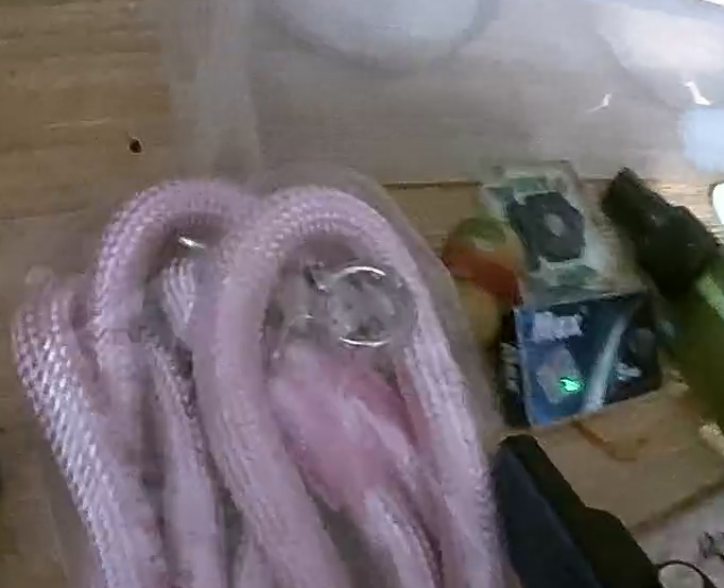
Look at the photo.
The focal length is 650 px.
### Which is nearer to the camera, would you say: the spot at pixel (x=189, y=405) or the spot at pixel (x=82, y=182)?
spot at pixel (x=189, y=405)

### How far does the spot at pixel (x=326, y=266) sit from the spot at pixel (x=82, y=182)? Measure in millimeters. Just the number.
60

### Give me the range from the camera to the spot at pixel (x=58, y=416). Measure in millimeters. Just the number.
94

### How far is the spot at pixel (x=137, y=576) from where the picture was taken? Measure in millimeters. Just the number.
90

### What is the direct line distance between the spot at pixel (x=299, y=310) and the spot at pixel (x=189, y=405)? Measure in millimeters. Just the number.
26

### What's the camera depth reading for the spot at pixel (x=401, y=107)? Measure in millimeters. Just the number.
125

